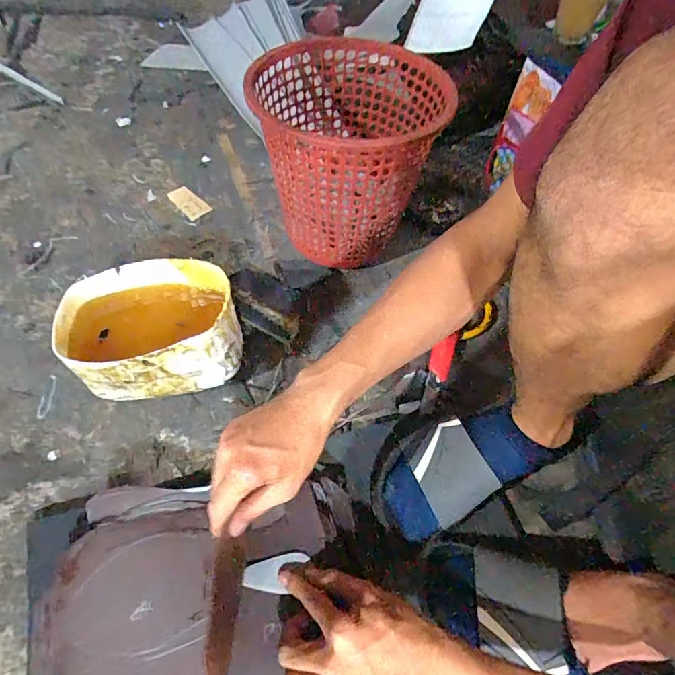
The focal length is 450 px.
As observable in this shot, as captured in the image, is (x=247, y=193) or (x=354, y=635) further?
(x=247, y=193)

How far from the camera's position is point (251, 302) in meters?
0.618

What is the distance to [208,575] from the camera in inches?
16.47

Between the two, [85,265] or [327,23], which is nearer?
[85,265]

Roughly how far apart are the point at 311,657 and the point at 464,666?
0.399 ft

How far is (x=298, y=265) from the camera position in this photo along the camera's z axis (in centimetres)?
69.5

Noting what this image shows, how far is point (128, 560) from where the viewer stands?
17.07 inches

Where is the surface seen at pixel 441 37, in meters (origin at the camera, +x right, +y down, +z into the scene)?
(0.163, -0.471, 0.699)

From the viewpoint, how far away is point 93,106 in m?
0.905

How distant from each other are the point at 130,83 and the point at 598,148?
106.1cm

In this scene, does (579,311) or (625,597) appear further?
(625,597)

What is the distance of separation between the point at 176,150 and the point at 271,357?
19.19 inches

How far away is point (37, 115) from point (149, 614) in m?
0.929

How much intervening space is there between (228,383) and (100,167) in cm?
51.8

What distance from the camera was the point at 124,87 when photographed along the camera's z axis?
0.944 m

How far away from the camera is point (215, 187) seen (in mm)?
798

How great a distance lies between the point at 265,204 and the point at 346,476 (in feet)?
1.597

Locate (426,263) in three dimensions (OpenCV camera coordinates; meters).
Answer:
(0.081, -0.067, 0.406)

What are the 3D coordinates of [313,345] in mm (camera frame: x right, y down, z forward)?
(-34, 11, 631)

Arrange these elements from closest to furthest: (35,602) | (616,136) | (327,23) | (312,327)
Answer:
(616,136), (35,602), (312,327), (327,23)

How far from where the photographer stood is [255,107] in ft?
1.895

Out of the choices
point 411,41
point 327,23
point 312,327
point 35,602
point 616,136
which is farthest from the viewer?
point 327,23

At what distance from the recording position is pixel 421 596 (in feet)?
1.432
